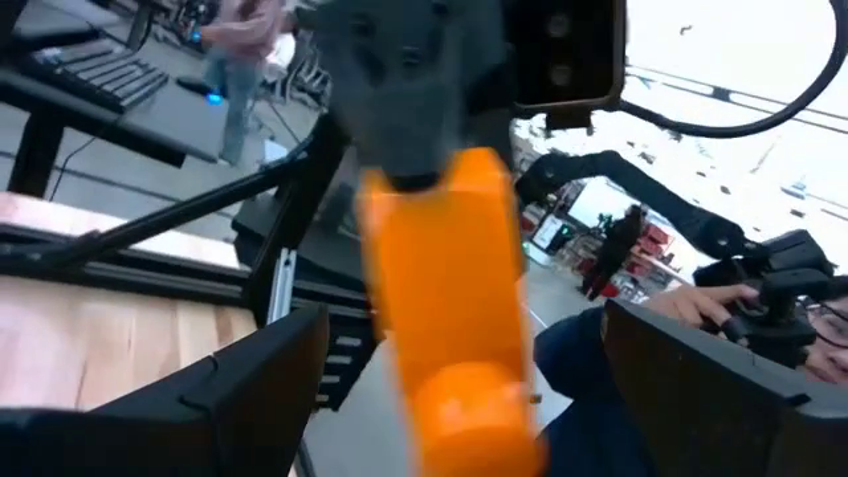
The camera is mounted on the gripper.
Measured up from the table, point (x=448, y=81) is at 37.9 centimeters.
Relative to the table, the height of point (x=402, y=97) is 36.9 centimeters.
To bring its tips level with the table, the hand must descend 33.2 centimeters.
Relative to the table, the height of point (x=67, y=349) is 0.0 centimeters.
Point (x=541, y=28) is 41.8 centimeters above the table.
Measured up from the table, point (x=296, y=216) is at 15.4 centimeters.
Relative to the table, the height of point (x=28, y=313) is 0.0 centimeters.
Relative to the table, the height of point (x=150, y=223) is 9.3 centimeters.
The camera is 37.2 centimeters above the table.
